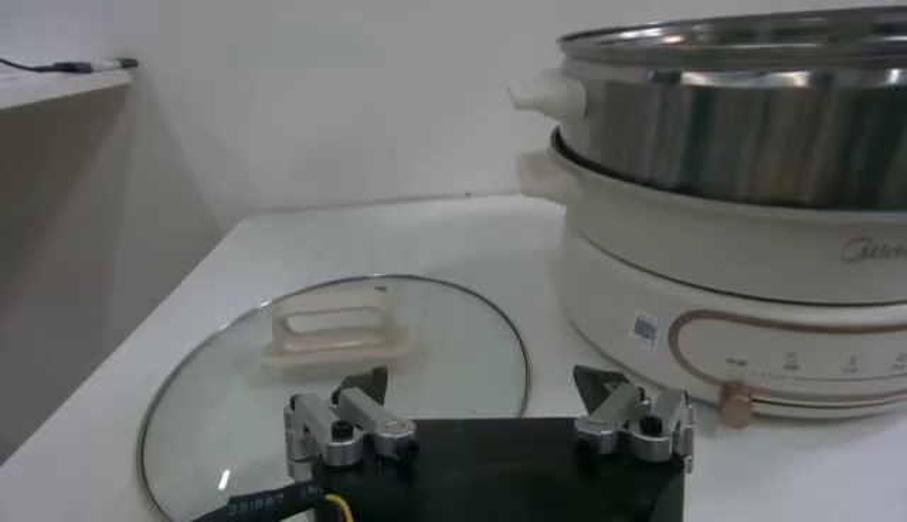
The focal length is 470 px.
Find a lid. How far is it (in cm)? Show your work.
Location: (224, 410)
Opposite edges: (139, 439), (510, 320)
Apparent size = √((510 − 139)² + (439 − 320)²) = 390 px
Real size ≈ 29.8 cm
Depth = focal length × real size / apparent size = 470 × 29.8 / 390 = 35.9 cm
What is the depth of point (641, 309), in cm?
30.3
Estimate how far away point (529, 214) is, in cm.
62.2
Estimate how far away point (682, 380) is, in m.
0.301
